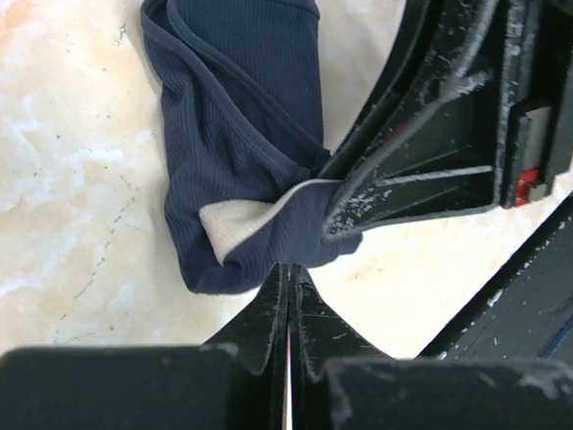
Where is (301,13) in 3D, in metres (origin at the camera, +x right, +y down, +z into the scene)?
(0.008, -0.109, 0.227)

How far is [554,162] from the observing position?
0.159m

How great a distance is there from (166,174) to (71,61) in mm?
62

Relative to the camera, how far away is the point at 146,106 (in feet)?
0.643

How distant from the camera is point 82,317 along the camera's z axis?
176 mm

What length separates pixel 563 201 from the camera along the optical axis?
33.5 centimetres

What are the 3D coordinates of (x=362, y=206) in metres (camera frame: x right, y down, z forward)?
(0.034, -0.004, 0.187)

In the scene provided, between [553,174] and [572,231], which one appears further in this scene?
[572,231]

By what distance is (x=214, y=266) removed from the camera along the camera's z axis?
0.172m

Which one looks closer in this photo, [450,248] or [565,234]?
[450,248]

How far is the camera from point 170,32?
0.198m

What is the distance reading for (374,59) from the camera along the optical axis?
0.258 meters

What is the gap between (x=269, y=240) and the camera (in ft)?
0.546

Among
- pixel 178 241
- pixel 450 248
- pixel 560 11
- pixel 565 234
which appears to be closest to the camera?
pixel 560 11

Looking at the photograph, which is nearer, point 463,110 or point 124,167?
point 463,110

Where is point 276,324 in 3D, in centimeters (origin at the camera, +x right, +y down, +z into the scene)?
(-0.2, 2.3, 9.0)

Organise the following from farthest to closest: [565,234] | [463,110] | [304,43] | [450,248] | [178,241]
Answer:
1. [565,234]
2. [450,248]
3. [304,43]
4. [178,241]
5. [463,110]

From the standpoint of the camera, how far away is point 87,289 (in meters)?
0.178

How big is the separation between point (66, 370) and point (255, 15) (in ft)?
0.714

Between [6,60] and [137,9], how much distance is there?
0.203 feet

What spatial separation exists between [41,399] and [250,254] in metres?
0.133

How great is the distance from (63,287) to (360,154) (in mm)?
137

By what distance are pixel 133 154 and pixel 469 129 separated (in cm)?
14.5
